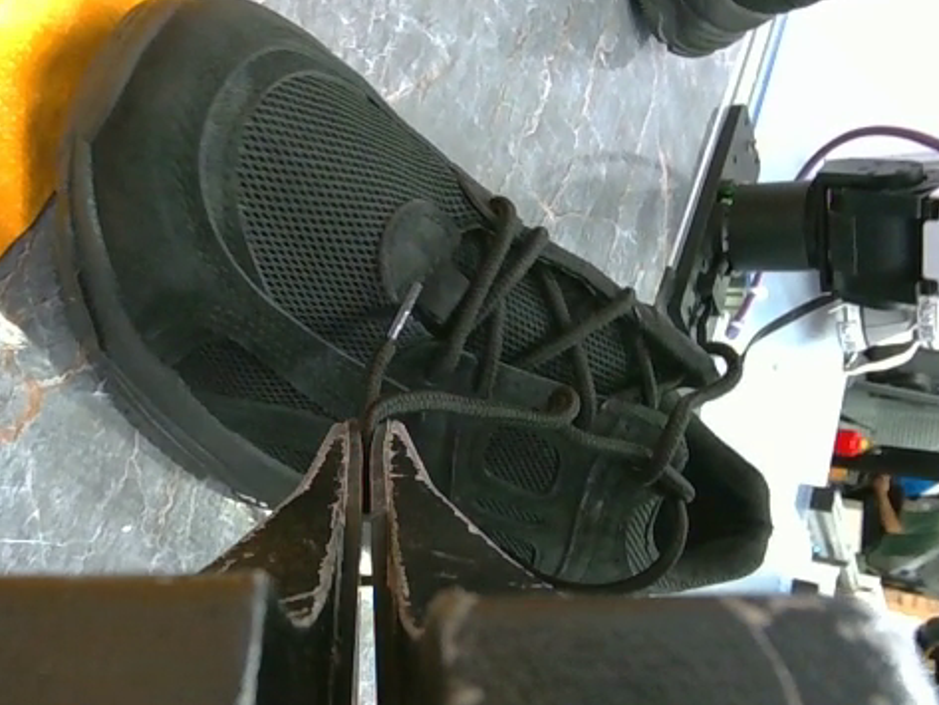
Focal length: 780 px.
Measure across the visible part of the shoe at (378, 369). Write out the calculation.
Physical span ≈ 10.6 cm
Edge pixels: (270, 505), (509, 206)
Span in pixels = √((509 − 270)² + (505 − 206)²) = 383 px
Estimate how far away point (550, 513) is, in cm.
22.6
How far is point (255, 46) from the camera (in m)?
0.156
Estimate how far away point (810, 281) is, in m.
0.785
